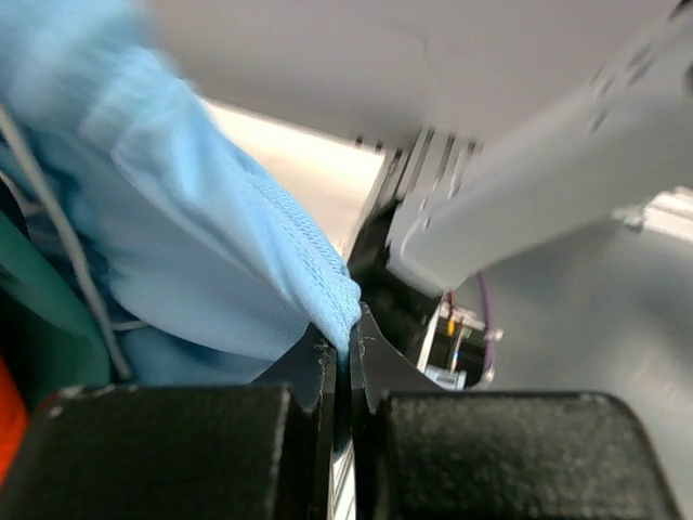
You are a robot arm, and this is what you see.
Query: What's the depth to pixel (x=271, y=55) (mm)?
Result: 567 mm
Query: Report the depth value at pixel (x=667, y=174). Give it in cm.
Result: 17.9 cm
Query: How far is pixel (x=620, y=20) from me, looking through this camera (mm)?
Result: 408 mm
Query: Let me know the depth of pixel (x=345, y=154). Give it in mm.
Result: 555 mm
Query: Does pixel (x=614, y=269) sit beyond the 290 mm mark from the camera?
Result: yes
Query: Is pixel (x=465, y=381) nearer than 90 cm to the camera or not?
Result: yes
